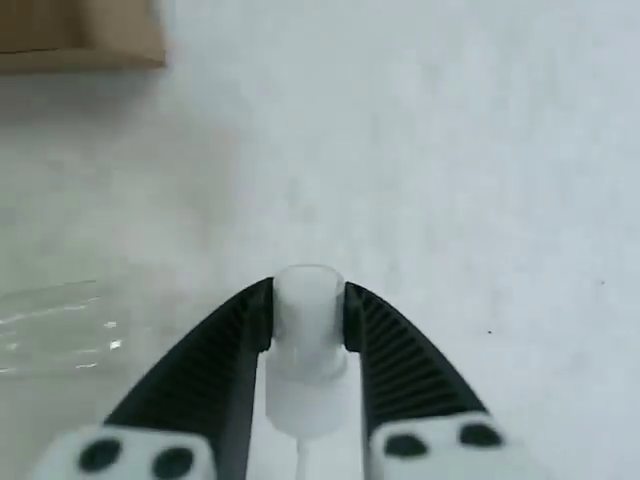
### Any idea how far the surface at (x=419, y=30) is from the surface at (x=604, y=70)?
7.1 cm

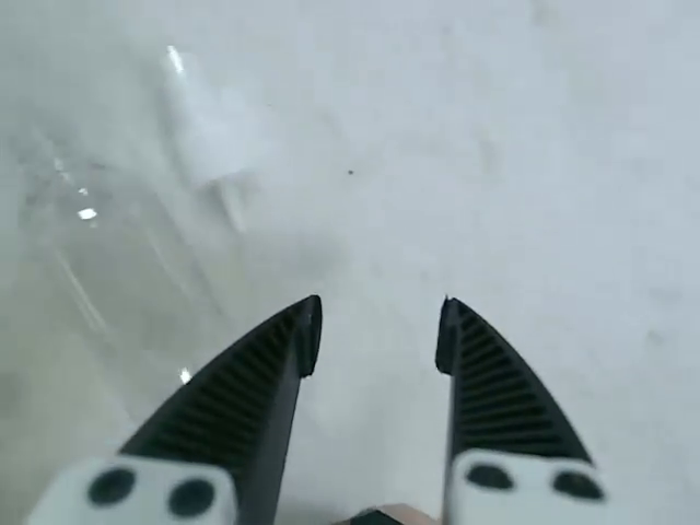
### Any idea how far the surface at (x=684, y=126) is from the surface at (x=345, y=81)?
11.2 cm

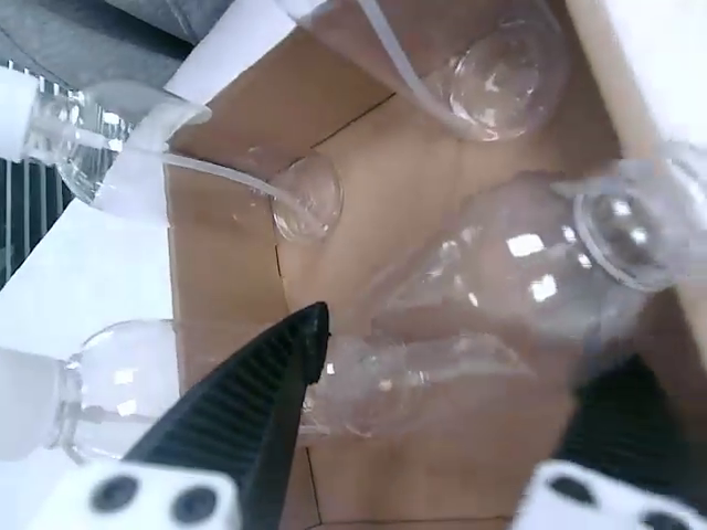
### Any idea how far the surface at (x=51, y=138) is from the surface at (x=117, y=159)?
2.0 cm

